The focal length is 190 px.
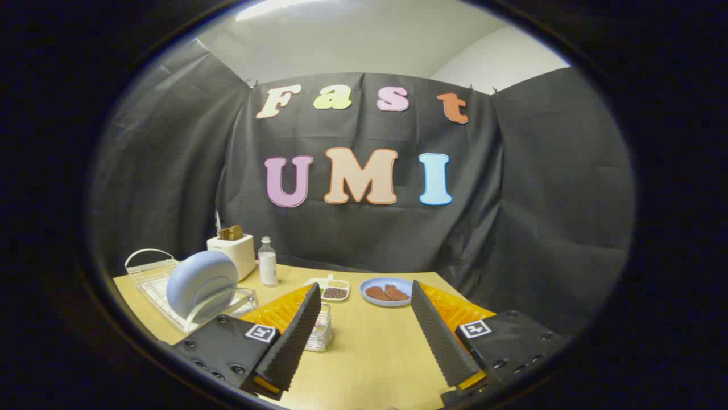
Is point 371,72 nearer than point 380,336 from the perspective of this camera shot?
No

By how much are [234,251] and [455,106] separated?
1.429m

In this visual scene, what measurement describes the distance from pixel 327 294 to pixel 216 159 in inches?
44.41

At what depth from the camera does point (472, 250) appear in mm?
842

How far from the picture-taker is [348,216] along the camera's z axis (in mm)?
936

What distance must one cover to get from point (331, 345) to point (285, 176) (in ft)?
3.047

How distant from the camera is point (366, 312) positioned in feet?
1.452

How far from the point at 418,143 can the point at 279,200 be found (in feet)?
2.755

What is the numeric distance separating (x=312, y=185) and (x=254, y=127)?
633 millimetres

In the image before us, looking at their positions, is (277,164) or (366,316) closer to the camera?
(366,316)

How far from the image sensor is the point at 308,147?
0.924 meters

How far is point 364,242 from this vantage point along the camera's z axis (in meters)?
0.940

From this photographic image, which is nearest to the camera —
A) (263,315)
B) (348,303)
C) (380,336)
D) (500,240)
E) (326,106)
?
(263,315)

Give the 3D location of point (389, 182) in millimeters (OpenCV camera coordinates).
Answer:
(97, -172, 924)

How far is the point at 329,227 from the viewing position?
942mm

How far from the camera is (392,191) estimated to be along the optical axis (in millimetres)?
924

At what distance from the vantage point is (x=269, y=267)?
1.753 feet

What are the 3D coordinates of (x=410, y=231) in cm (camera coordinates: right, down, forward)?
(20.1, 11.0, 91.2)

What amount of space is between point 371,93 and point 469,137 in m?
0.661

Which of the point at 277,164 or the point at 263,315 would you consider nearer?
the point at 263,315

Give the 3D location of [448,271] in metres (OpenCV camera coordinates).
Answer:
(0.402, 0.353, 0.860)

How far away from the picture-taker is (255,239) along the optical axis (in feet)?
3.042

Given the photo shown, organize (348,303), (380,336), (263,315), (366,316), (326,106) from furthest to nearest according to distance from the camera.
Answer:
(326,106) > (348,303) > (366,316) > (380,336) > (263,315)
